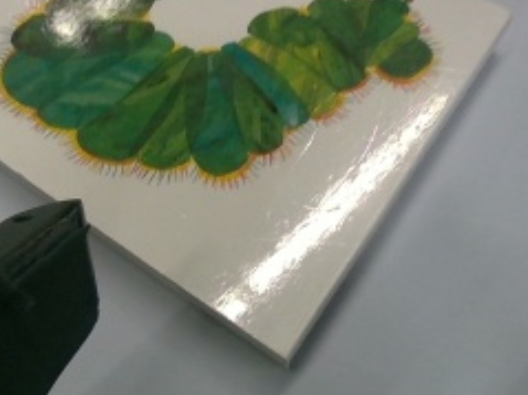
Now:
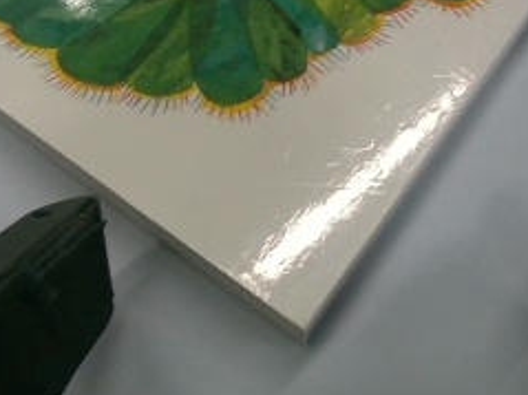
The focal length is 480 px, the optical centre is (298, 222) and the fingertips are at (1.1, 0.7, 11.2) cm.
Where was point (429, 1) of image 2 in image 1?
[382, 79]
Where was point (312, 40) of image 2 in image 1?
[287, 117]
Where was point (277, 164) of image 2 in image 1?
[261, 223]
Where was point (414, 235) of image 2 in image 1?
[375, 280]
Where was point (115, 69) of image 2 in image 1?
[126, 146]
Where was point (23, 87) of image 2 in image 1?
[50, 164]
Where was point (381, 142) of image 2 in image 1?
[345, 200]
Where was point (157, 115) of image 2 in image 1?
[162, 185]
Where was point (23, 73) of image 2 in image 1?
[49, 152]
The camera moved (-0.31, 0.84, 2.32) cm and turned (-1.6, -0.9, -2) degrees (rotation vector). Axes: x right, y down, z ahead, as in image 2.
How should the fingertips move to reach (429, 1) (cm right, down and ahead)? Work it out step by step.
Same point in image 1: (382, 79)
Lens distortion: small
Corrected for the turn = (382, 79) rotated by (1.6, 0.9, 2) degrees = (396, 67)
Parallax in y = 67 − 1 = 66 px
Pixels from centre = 67 − 222 = -155 px
Depth = (focal length × move down − pixels from centre × move ahead) / parallax = (480 × 0.84 − (-155) × 2.32) / 66 = (403.2 − (-359.6)) / 66 = 762.8 / 66 = 11.6 cm
Right of the camera = (x − centre x) × depth / focal length = (429 − 298) × 11.6 / 480 = 3.2 cm
Down from the camera = (y − centre y) × depth / focal length = (1 − 222) × 11.6 / 480 = -5.3 cm
From the fingertips = (right, down, depth) − fingertips = (3.2, -5.3, 11.6) − (1.1, 0.7, 11.2) = (2.1, -6.0, 0.4) cm
Between the fingers? no
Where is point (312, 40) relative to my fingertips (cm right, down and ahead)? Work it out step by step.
Same point in image 1: (287, 117)
Lens distortion: small
Corrected for the turn = (287, 117) rotated by (1.6, 0.9, 2) degrees = (298, 103)
Parallax in y = 103 − 40 = 63 px
Pixels from centre = 103 − 222 = -119 px
Depth = (focal length × move down − pixels from centre × move ahead) / parallax = (480 × 0.84 − (-119) × 2.32) / 63 = (403.2 − (-276.08)) / 63 = 679.28 / 63 = 10.8 cm
Right of the camera = (x − centre x) × depth / focal length = (312 − 298) × 10.8 / 480 = 0.3 cm
Down from the camera = (y − centre y) × depth / focal length = (40 − 222) × 10.8 / 480 = -4.1 cm
From the fingertips = (right, down, depth) − fingertips = (0.3, -4.1, 10.8) − (1.1, 0.7, 11.2) = (-0.8, -4.8, -0.4) cm
Between the fingers? no
